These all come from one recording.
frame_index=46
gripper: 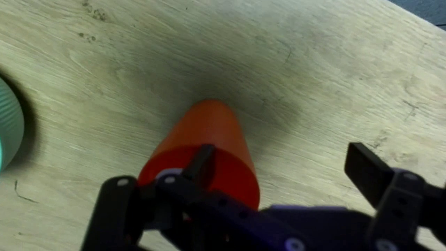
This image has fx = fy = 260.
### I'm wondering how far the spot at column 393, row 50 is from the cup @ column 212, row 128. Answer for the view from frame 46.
19.9 centimetres

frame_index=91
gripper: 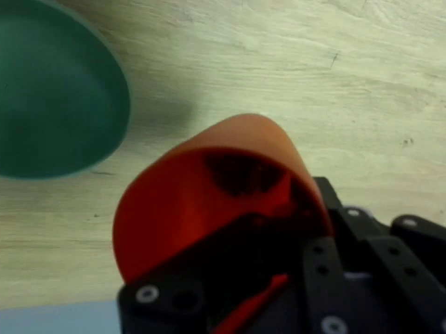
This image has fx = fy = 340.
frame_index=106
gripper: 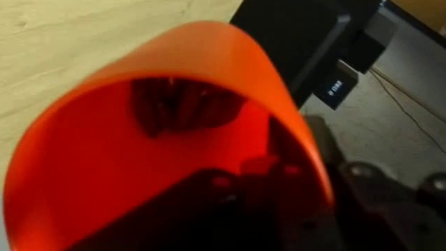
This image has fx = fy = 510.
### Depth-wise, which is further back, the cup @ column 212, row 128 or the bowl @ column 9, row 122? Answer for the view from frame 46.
The bowl

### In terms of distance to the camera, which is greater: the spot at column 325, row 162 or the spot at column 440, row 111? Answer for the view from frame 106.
The spot at column 440, row 111

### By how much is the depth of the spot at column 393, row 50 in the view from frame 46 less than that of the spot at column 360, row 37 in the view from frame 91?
10.3 centimetres

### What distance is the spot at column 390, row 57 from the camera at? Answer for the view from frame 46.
25.2 centimetres

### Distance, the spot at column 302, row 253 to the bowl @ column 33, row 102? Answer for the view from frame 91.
28.4 centimetres

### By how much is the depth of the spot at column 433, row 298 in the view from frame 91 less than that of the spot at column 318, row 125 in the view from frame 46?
20.8 centimetres

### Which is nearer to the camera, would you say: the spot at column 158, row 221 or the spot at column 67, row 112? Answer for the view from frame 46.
The spot at column 158, row 221

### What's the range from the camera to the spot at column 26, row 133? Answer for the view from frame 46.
29.5 centimetres

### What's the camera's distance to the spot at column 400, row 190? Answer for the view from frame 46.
9.8 centimetres

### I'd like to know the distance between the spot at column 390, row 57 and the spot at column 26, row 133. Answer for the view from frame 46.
40.1 centimetres

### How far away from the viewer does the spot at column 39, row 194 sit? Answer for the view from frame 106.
15.5 centimetres

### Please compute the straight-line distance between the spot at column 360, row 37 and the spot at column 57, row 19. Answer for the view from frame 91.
28.4 centimetres

